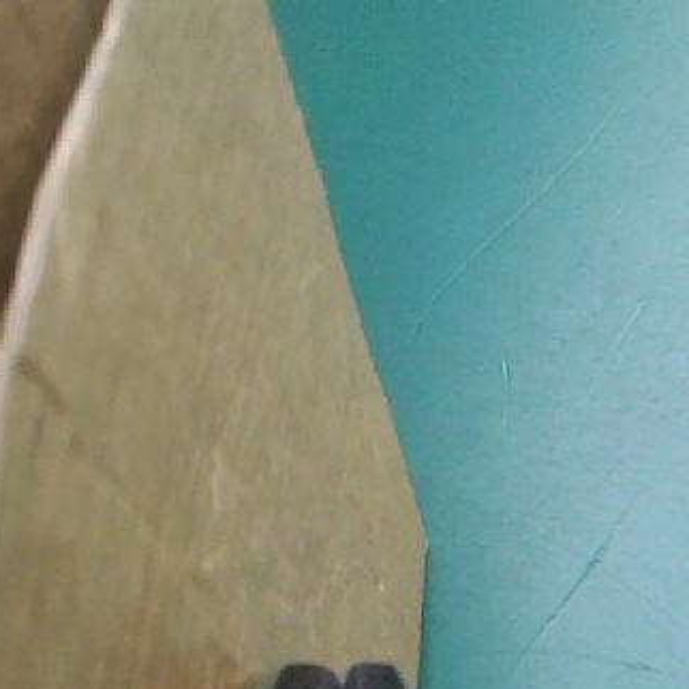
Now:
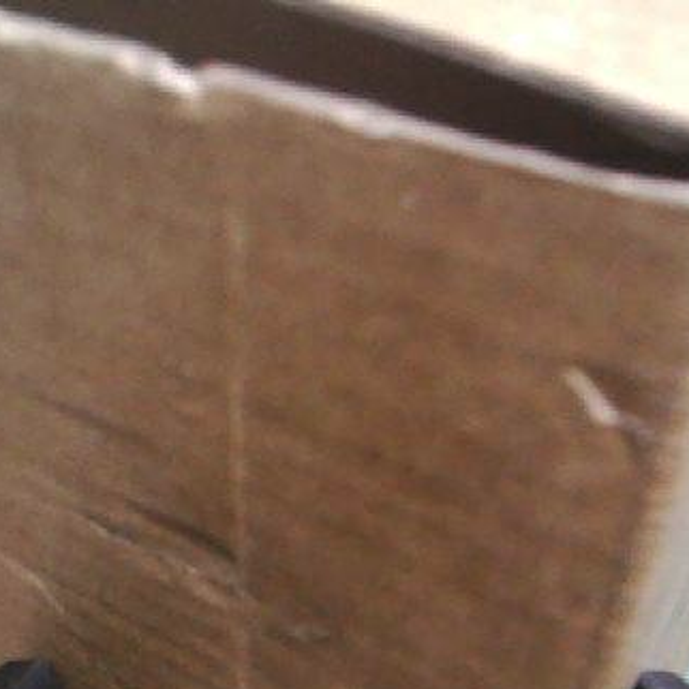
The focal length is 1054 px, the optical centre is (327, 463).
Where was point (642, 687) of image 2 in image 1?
on the gripper
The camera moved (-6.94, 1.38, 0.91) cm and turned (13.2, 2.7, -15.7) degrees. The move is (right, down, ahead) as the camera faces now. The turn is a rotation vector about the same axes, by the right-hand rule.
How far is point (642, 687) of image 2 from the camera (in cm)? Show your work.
Same point in image 1: it moves with the camera, so can't triangulate
Estimated depth ≈ 11.3 cm
